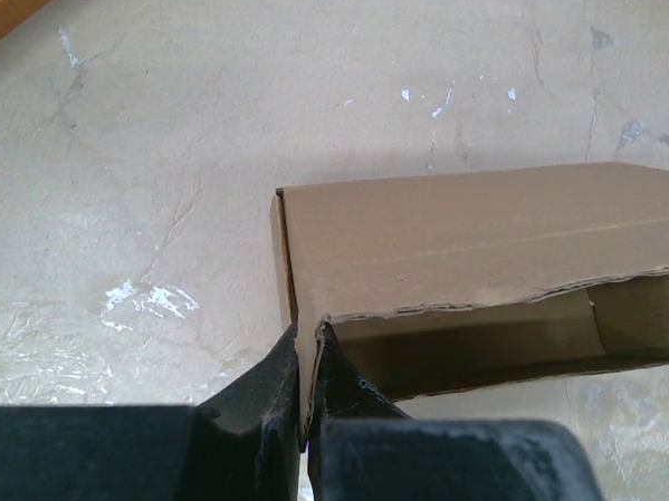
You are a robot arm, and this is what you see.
Tell me the distance from the camera to the spot at pixel (x=122, y=367). I need it in centimeters.
=> 21.4 centimeters.
What's the z-distance of the spot at pixel (x=36, y=215) from the camera? I need it in centimeters.
=> 22.3 centimeters.
How far from the camera would you say the spot at pixel (x=391, y=129) is? I need it in centimeters.
=> 26.2 centimeters.
Out of the spot at pixel (x=344, y=462) and the spot at pixel (x=352, y=117), which is closer in?
=> The spot at pixel (x=344, y=462).
Order the spot at pixel (x=393, y=481) and the spot at pixel (x=207, y=80) by distance to the camera: which is closest?
=> The spot at pixel (x=393, y=481).
